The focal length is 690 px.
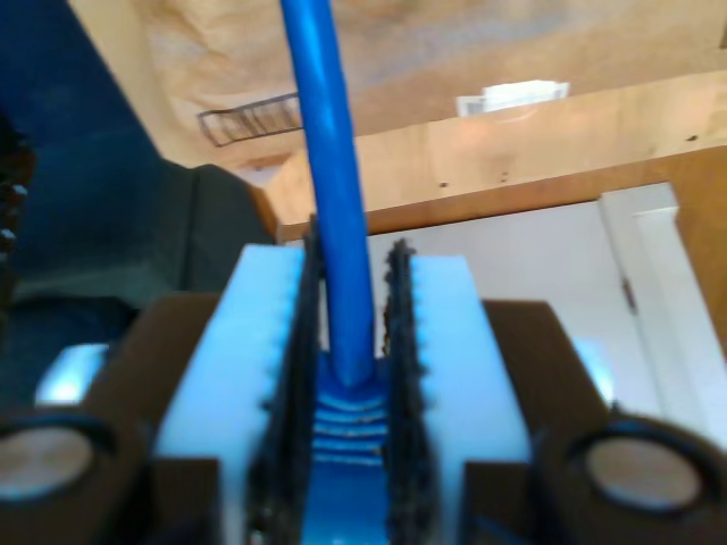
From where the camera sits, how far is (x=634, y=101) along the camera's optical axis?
62.2 cm

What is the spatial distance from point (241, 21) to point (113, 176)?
2.663 ft

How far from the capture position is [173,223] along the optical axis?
3.929ft

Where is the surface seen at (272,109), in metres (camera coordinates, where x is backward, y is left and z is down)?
(-0.470, 0.068, -0.109)

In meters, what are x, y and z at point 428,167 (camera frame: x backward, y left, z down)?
(-0.672, -0.055, -0.100)

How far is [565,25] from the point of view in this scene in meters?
0.43

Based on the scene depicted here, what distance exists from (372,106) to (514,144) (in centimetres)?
22.3

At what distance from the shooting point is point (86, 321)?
1.10 m

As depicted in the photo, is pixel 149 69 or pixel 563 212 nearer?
pixel 149 69

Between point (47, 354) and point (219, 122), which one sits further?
point (47, 354)

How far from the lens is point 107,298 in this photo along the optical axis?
3.689ft

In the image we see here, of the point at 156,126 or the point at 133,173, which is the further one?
the point at 133,173

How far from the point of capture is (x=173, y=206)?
1.21m

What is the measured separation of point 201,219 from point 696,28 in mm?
1027

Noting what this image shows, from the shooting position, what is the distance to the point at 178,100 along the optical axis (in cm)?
46.3

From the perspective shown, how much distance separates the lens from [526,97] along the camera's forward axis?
477mm

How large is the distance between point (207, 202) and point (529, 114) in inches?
34.17

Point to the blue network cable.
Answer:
(337,217)
